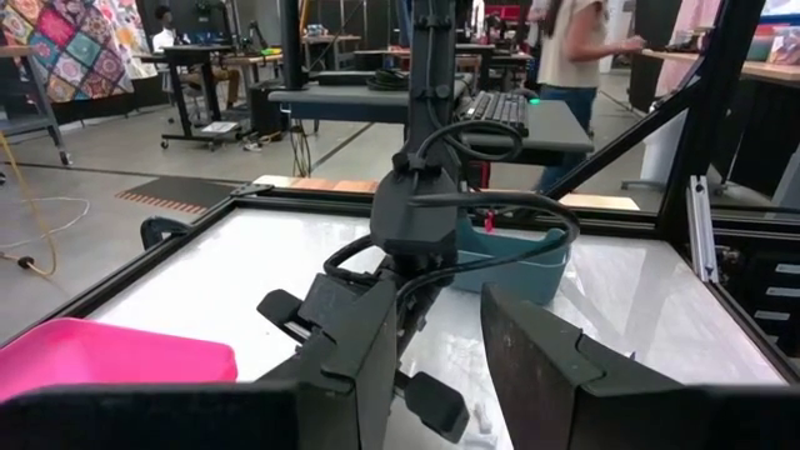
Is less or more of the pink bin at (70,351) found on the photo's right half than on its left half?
less

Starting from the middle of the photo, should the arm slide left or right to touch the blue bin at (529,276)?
right

